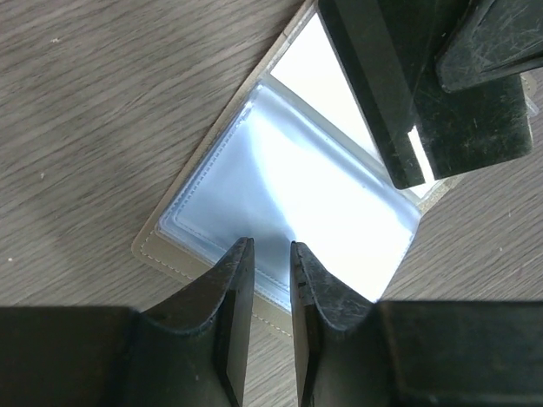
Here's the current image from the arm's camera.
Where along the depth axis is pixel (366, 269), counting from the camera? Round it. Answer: 18 cm
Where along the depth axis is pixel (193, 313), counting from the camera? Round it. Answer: 8 cm
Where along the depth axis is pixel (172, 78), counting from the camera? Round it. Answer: 14 cm
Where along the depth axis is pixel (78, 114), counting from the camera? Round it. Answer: 13 cm
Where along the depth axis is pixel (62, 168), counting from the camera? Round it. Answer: 13 cm
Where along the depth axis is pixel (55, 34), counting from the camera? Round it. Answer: 12 cm
